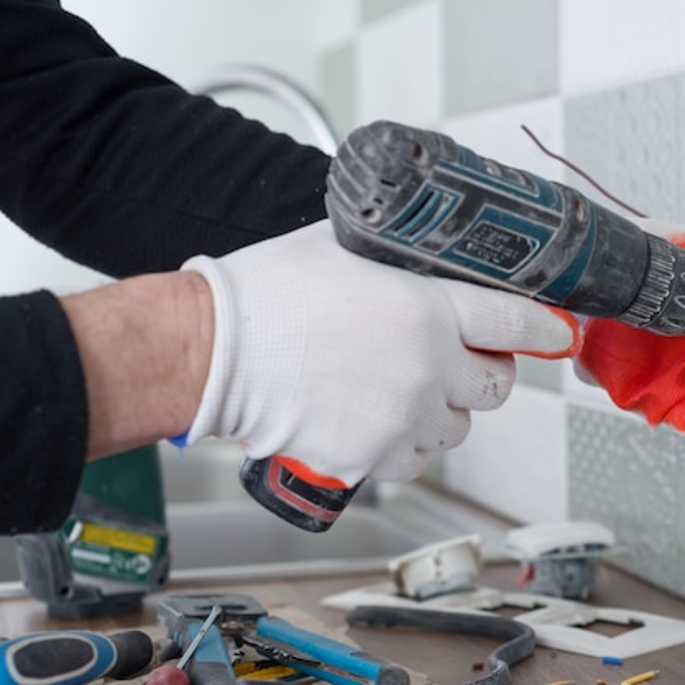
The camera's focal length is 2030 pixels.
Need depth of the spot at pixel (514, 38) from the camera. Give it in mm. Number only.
1463
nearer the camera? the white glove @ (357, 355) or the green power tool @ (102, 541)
white glove
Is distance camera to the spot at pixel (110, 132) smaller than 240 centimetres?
Yes
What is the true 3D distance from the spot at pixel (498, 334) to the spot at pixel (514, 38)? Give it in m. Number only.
0.564
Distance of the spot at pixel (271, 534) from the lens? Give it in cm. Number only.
161.3
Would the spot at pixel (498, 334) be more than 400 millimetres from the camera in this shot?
Yes
